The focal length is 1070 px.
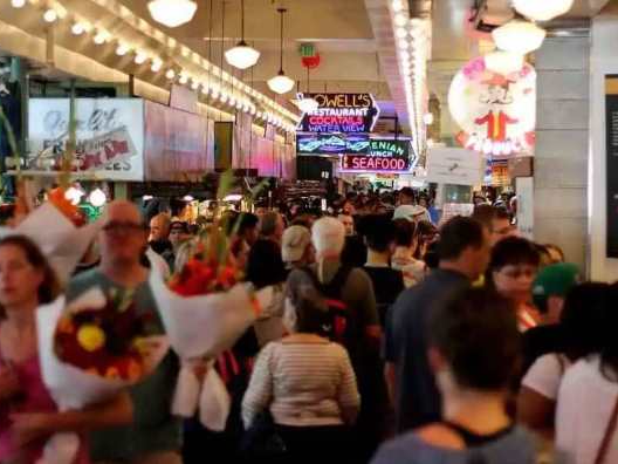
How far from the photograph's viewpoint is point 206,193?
1417 cm

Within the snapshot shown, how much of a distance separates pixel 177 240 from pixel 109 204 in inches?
186

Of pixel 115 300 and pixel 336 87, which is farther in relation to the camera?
pixel 336 87

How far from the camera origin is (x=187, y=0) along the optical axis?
973cm

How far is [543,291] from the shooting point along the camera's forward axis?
462 centimetres

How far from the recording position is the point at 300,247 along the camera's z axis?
22.2ft

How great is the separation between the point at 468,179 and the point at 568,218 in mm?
3248

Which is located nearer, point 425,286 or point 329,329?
point 425,286

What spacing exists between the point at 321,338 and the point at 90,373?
1.91m

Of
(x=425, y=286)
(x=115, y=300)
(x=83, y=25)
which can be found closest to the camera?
(x=115, y=300)

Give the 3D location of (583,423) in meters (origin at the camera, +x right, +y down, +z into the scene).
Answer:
(0.87, 0.61, 3.41)

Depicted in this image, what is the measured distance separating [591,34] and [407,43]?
4.43 m

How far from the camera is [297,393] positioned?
4879 mm

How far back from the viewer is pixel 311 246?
6938 millimetres

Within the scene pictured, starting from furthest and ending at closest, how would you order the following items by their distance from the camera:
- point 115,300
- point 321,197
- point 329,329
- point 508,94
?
point 321,197, point 508,94, point 329,329, point 115,300

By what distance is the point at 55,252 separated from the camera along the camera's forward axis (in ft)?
13.4

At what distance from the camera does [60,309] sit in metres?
3.25

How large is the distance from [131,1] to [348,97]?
31.8 ft

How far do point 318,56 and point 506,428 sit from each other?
1726 cm

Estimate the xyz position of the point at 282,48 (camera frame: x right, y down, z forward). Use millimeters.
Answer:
(-477, -3319, 19434)

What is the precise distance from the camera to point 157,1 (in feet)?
31.9

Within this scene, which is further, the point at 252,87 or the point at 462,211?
the point at 252,87

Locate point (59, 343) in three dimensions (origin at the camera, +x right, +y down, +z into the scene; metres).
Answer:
(-0.76, 0.34, 3.25)
